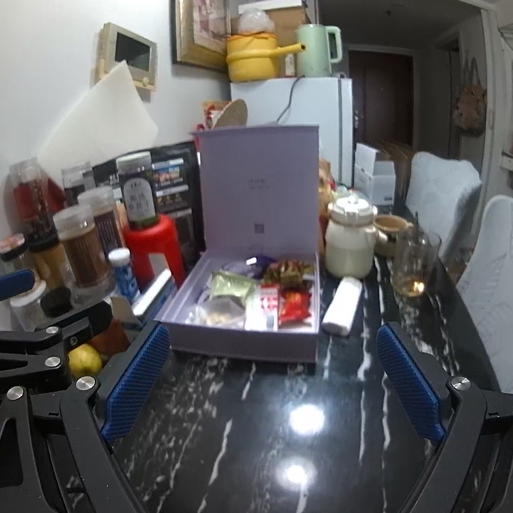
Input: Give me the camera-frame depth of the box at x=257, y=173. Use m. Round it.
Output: Approximately 0.51 m.
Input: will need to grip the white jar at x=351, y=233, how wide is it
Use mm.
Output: roughly 93 mm
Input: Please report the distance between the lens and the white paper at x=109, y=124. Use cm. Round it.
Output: Around 52 cm.
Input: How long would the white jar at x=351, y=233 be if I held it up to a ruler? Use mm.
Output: About 159 mm, I think.
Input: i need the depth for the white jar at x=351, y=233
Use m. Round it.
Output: 0.49 m.
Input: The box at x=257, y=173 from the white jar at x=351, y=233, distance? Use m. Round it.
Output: They're about 0.20 m apart.
